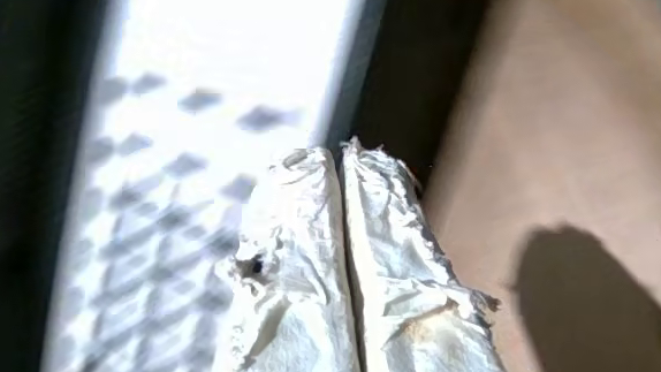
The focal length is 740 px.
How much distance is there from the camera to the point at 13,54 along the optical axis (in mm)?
205

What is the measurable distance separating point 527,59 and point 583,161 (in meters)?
0.030

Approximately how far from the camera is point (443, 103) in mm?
203

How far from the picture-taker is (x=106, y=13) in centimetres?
21.0

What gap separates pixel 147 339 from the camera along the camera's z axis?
7.65 inches

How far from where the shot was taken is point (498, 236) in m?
0.190

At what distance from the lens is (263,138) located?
0.571ft

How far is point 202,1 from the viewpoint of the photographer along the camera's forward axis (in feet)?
0.617

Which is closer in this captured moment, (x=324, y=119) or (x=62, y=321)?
(x=324, y=119)

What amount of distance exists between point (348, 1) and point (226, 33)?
35 millimetres

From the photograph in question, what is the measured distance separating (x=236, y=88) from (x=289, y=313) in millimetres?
103

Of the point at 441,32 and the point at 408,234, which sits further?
the point at 441,32

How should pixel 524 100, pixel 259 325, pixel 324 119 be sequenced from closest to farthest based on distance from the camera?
pixel 259 325 → pixel 324 119 → pixel 524 100

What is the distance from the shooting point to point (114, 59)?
0.206 meters

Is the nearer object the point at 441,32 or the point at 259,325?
the point at 259,325

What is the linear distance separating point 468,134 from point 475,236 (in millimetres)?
27

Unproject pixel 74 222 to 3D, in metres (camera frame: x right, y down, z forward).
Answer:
(-0.077, 0.011, 0.215)

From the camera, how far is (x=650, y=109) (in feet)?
0.565

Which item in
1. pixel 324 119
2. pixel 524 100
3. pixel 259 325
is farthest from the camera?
pixel 524 100

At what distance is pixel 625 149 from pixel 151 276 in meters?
0.122

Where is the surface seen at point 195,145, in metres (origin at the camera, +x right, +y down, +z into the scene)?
(-0.035, -0.010, 0.187)

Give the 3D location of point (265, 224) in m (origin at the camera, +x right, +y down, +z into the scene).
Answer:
(-0.009, 0.005, 0.099)

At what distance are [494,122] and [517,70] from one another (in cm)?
1.4
